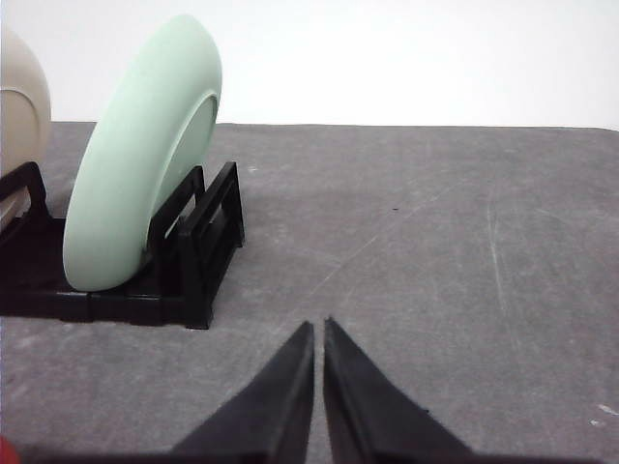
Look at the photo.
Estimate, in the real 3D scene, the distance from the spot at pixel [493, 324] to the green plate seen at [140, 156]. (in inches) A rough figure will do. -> 10 inches
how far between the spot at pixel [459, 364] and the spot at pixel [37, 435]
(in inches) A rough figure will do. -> Approximately 10 inches.
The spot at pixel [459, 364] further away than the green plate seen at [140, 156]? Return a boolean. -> true
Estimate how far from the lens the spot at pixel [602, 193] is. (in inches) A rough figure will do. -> About 19 inches from the camera.
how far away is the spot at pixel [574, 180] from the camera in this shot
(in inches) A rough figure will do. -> Looks like 20 inches.
